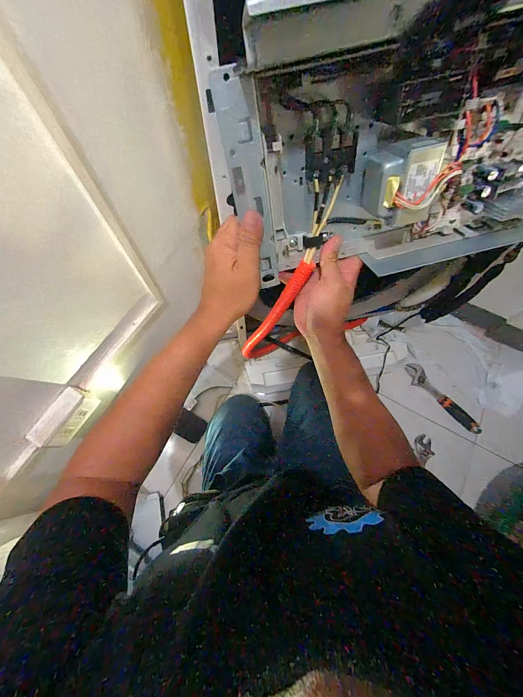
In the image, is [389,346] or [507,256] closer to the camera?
[507,256]

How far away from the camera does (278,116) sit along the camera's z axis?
0.757 feet

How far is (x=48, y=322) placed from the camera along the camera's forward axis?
0.491 metres

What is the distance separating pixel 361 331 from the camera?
37.74 inches

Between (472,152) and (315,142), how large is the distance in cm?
17.7

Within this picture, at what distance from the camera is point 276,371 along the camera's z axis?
89.0cm

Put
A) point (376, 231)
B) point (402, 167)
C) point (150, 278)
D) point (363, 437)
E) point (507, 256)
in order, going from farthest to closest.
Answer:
point (150, 278)
point (507, 256)
point (363, 437)
point (376, 231)
point (402, 167)

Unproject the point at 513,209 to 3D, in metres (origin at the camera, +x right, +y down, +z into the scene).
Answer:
(0.278, -0.154, 0.296)

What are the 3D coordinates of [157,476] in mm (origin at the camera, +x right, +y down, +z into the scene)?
(-320, 394, 829)

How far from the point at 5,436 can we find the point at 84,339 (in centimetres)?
23.1

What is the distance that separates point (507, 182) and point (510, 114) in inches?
2.39

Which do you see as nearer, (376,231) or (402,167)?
(402,167)

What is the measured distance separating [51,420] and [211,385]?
17.78 inches

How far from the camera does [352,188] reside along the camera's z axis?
0.994 feet

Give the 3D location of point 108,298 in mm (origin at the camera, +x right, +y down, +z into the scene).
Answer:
(-330, -108, 579)

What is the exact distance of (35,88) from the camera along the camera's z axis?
12.15 inches

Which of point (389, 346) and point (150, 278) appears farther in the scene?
point (389, 346)

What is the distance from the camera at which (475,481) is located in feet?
2.827

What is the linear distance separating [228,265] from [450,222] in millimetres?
287

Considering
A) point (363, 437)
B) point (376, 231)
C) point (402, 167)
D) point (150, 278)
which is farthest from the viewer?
point (150, 278)

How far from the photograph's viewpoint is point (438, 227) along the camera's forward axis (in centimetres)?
34.4

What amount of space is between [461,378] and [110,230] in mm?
1141

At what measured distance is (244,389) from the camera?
92.2 cm
